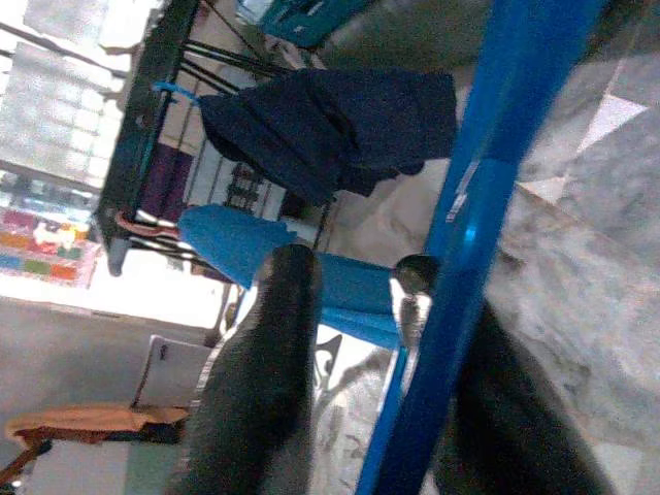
Question: Along the optical axis, what's the offset from the surface at (309, 117) to the surface at (625, 65)? Round it.
Answer: 28 centimetres

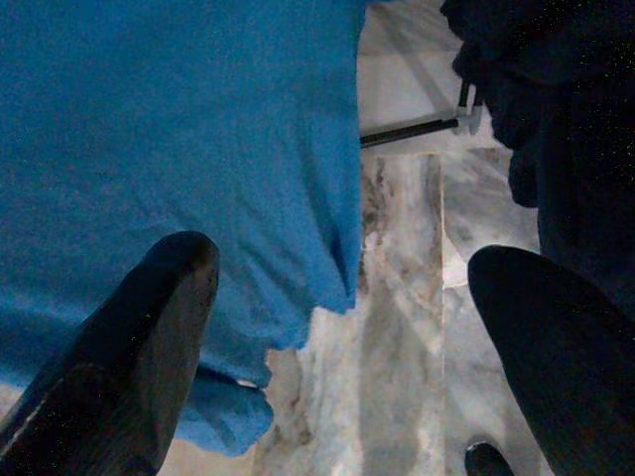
Question: Along the optical axis, what's the offset from the surface at (570, 280) to the surface at (373, 274)? Round it.
Answer: 70 centimetres

